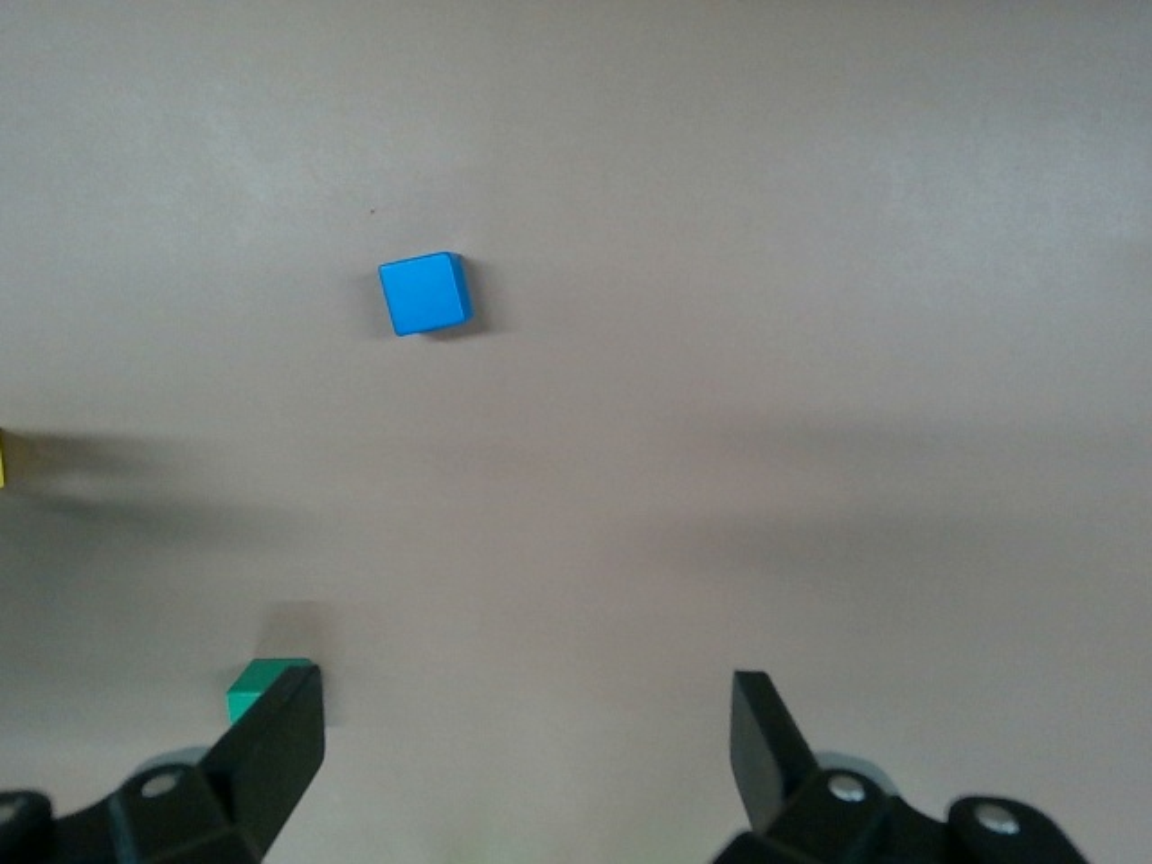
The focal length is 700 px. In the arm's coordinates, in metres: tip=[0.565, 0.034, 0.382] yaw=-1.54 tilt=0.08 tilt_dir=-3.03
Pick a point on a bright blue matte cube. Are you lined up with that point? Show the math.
Bright blue matte cube: at (425, 288)
Where the gripper would land: (558, 412)
Offset right in the picture: about -0.087 m
Offset up in the picture: about 0.097 m
Picture right, in the arm's axes = (cos(yaw), sin(yaw)) = (cos(-1.54), sin(-1.54)) = (0.031, -1.000)
Picture up, in the arm's axes = (-sin(yaw), cos(yaw)) = (1.000, 0.031)
Move = offset right * picture right + offset up * picture up = -0.087 * (0.031, -1.000) + 0.097 * (1.000, 0.031) = (0.094, 0.090) m
New position = tip + move = (0.565, 0.034) + (0.094, 0.090) = (0.659, 0.124) m
Length of the move = sqrt(0.094^2 + 0.090^2) = 0.130 m
Lined up (within 0.02 m)? 0.130 >= 0.02, so no
